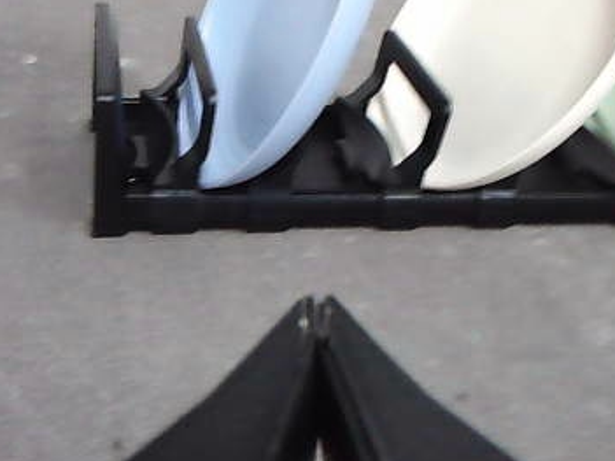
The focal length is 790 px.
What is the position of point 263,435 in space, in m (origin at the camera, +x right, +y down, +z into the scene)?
(-0.005, 0.022, 0.089)

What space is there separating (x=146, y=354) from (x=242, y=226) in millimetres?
103

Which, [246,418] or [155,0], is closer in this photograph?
[246,418]

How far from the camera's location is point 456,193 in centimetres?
45.3

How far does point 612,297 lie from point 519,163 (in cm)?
9.2

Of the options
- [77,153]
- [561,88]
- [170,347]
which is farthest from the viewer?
[77,153]

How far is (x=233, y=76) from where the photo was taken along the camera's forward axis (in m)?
0.46

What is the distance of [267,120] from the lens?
41.0 cm

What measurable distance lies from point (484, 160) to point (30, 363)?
9.98 inches

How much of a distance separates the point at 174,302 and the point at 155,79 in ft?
0.75

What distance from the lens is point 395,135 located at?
502 millimetres

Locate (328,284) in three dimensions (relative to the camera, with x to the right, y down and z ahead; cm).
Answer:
(1.1, 2.7, 39.9)

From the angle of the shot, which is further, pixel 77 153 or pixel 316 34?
pixel 77 153

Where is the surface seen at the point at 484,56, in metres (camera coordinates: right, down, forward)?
(0.110, -0.108, 0.486)

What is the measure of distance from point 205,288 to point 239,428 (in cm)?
29.6

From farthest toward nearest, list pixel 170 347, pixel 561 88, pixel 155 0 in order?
pixel 155 0 > pixel 561 88 > pixel 170 347

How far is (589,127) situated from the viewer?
557mm

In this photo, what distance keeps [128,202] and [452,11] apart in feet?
0.84

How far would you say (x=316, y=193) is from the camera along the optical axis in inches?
17.03

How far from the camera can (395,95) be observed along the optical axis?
0.52 m

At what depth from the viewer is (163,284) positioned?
1.244 feet

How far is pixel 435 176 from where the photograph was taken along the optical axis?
1.474 feet

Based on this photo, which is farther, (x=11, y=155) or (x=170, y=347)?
(x=11, y=155)
